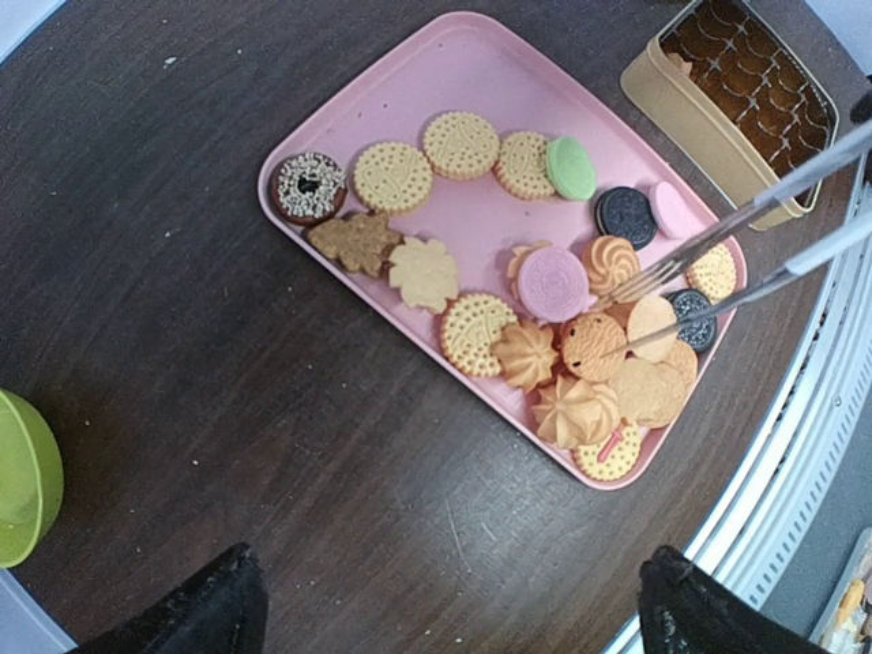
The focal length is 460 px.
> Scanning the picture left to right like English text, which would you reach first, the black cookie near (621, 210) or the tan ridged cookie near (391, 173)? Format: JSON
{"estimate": "the tan ridged cookie"}
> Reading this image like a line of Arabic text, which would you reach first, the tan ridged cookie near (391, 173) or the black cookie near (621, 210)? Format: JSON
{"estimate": "the black cookie"}
